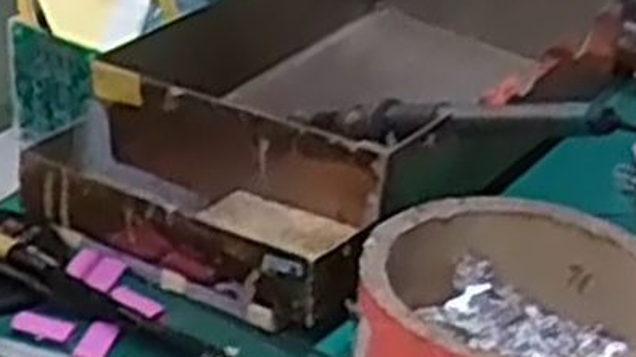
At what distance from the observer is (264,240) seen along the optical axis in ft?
1.739

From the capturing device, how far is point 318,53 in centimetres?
73.8

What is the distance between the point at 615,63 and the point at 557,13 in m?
0.062

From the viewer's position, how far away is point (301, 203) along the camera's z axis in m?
0.553

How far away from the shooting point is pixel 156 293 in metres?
0.547

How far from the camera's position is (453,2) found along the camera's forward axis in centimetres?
75.7

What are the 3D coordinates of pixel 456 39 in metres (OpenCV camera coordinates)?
(0.080, -0.081, 0.756)

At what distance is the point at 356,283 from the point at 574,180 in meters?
0.215

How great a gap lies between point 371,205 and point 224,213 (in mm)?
65

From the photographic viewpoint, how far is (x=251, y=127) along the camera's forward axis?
1.823 feet

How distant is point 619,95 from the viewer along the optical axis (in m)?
0.748

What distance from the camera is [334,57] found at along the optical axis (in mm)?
734

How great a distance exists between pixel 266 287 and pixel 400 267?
59mm

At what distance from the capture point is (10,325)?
0.522m

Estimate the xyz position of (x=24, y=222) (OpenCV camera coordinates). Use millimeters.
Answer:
(-133, 20, 575)

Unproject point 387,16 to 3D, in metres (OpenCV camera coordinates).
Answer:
(0.041, -0.096, 0.776)
